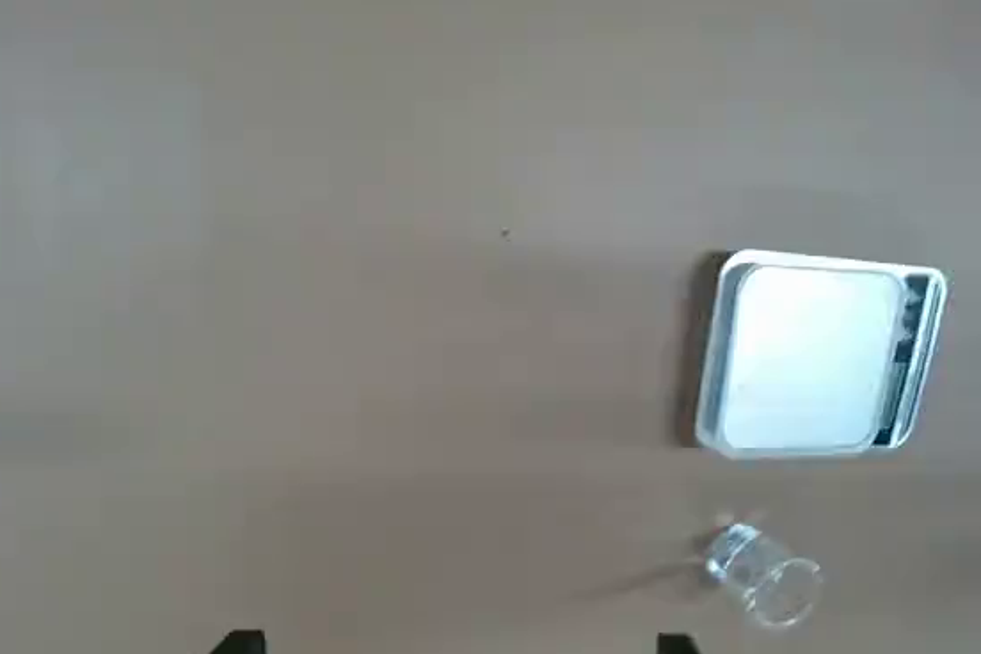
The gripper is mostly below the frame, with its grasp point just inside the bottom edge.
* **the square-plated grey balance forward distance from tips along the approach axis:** 0.361 metres.
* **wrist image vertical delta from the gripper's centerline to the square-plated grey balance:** Up 0.056 metres.
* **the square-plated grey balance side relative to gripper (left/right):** Right.
